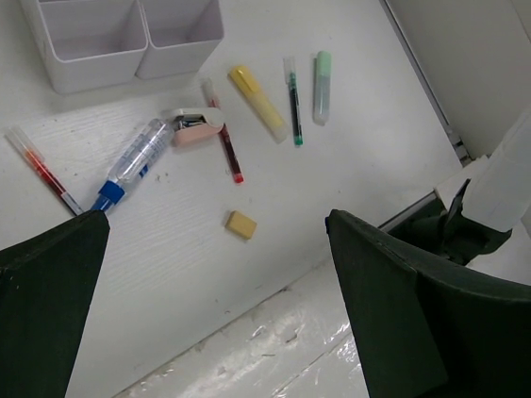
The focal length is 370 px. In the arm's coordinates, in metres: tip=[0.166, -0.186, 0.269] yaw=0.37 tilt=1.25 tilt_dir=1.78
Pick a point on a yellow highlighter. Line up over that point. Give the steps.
Yellow highlighter: at (240, 73)
Spot straight below the gripper: (118, 267)
Error right in the image ≈ 0.134 m
Error up in the image ≈ 0.256 m
Image right, in the arm's axes = (cos(yaw), sin(yaw)) = (cos(0.37), sin(0.37)) = (0.932, 0.362)
Image up, in the arm's axes = (-sin(yaw), cos(yaw)) = (-0.362, 0.932)
Move = error right × image right + error up × image up = 0.134 × (0.932, 0.362) + 0.256 × (-0.362, 0.932) = (0.032, 0.287) m
Goal = tip + move = (0.166, -0.186) + (0.032, 0.287) = (0.198, 0.101) m
Length of the move = √(0.032² + 0.287²) = 0.289 m
Lined up to begin with (within 0.02 m)? 0.289 ≥ 0.02, so no
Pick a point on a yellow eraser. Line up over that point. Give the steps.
Yellow eraser: at (242, 225)
Spot straight below the gripper: (118, 267)
Error right in the image ≈ 0.138 m
Error up in the image ≈ 0.053 m
Image right, in the arm's axes = (cos(yaw), sin(yaw)) = (cos(0.37), sin(0.37)) = (0.932, 0.362)
Image up, in the arm's axes = (-sin(yaw), cos(yaw)) = (-0.362, 0.932)
Move = error right × image right + error up × image up = 0.138 × (0.932, 0.362) + 0.053 × (-0.362, 0.932) = (0.109, 0.099) m
Goal = tip + move = (0.166, -0.186) + (0.109, 0.099) = (0.275, -0.087) m
Length of the move = √(0.109² + 0.099²) = 0.147 m
Lined up to begin with (within 0.02 m)? 0.147 ≥ 0.02, so no
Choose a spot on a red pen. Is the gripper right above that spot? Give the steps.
Red pen: at (207, 86)
Spot straight below the gripper: (118, 267)
Error right in the image ≈ 0.091 m
Error up in the image ≈ 0.234 m
Image right, in the arm's axes = (cos(yaw), sin(yaw)) = (cos(0.37), sin(0.37)) = (0.932, 0.362)
Image up, in the arm's axes = (-sin(yaw), cos(yaw)) = (-0.362, 0.932)
Move = error right × image right + error up × image up = 0.091 × (0.932, 0.362) + 0.234 × (-0.362, 0.932) = (0.000, 0.251) m
Goal = tip + move = (0.166, -0.186) + (0.000, 0.251) = (0.166, 0.065) m
Length of the move = √(0.000² + 0.251²) = 0.251 m
Lined up (within 0.02 m)? 0.251 ≥ 0.02, so no
